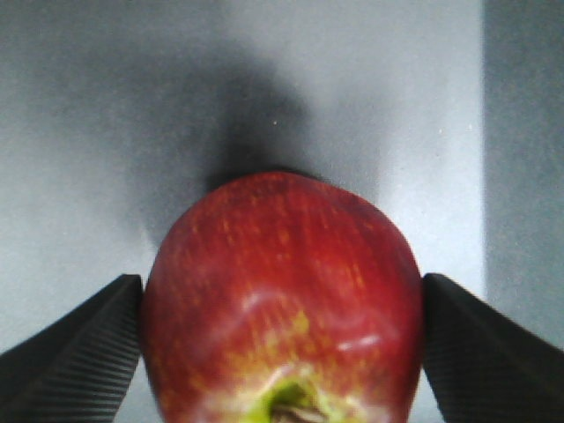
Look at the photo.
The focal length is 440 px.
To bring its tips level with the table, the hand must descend 31 mm.
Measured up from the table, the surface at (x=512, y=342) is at 70 mm.
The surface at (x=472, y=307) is 57 mm above the table.
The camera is 134 mm above the table.
